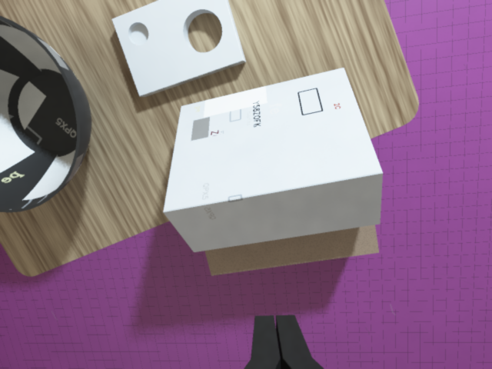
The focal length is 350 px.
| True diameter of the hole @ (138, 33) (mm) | 16 millimeters |
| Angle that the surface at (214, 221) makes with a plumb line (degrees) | 54 deg |
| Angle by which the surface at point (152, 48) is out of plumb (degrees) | 90 deg |
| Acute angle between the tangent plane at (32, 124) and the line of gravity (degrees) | 90 deg |
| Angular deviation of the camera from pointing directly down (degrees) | 16 deg |
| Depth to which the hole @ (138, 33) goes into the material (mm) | 5 millimeters |
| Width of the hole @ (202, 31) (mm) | 29 millimeters |
